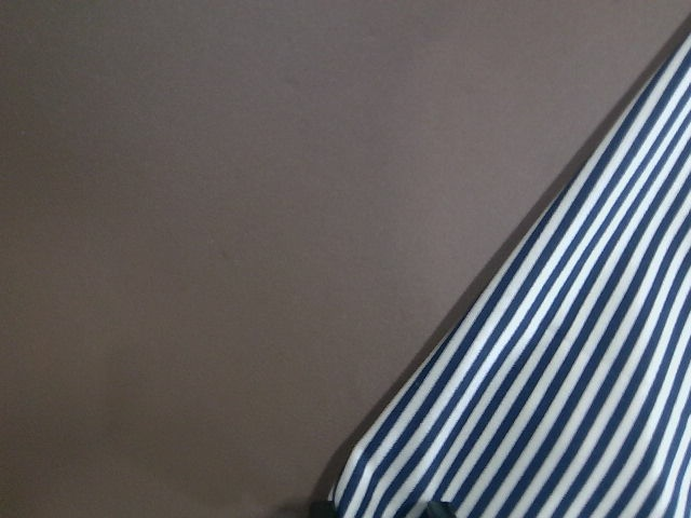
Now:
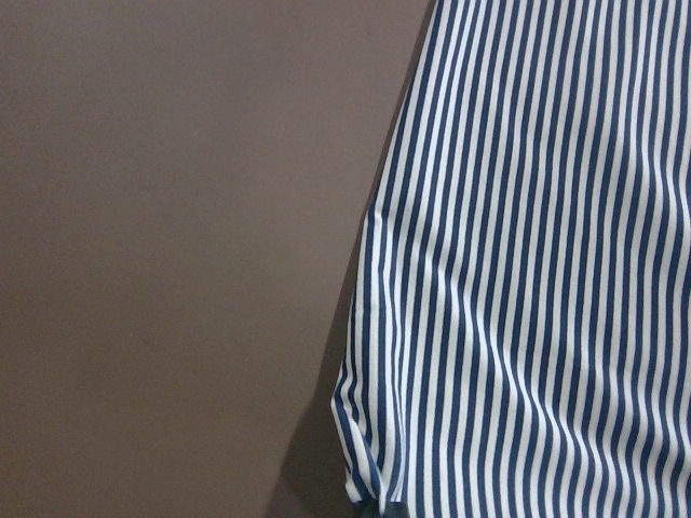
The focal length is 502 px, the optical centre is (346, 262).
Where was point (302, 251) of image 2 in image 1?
[442, 219]
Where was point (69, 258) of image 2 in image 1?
[172, 125]
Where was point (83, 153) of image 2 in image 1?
[232, 15]
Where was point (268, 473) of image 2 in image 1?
[306, 464]
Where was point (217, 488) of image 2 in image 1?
[239, 457]
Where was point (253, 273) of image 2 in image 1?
[374, 222]
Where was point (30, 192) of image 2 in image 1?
[157, 36]
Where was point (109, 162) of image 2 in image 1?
[257, 35]
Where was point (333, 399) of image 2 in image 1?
moved
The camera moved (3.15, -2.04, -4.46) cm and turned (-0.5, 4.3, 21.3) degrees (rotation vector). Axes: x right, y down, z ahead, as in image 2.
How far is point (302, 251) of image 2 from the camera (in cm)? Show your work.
Match in image 1: (442, 219)
Lens distortion: small
Without the rotation = (442, 219) rotated by (0.5, -4.3, -21.3) degrees = (382, 190)
Shift in x = 382 − 302 = 80 px
Pixels from centre = 382 − 346 = 36 px
Depth = (focal length × move right − pixels from centre × move ahead) / shift = (502 × 3.15 − 36 × (-4.46)) / 80 = (1581.3 − (-160.56)) / 80 = 1741.86 / 80 = 21.8 cm
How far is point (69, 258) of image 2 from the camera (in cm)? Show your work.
Match in image 1: (172, 125)
Lens distortion: small
Without the rotation = (172, 125) rotated by (0.5, -4.3, -21.3) degrees = (88, 198)
Shift in y = 198 − 258 = -60 px
Pixels from centre = 198 − 262 = -64 px
Depth = (focal length × move down − pixels from centre × move ahead) / shift = (502 × (-2.04) − (-64) × (-4.46)) / (-60) = (-1024.08 − 285.44) / (-60) = -1309.52 / (-60) = 21.8 cm
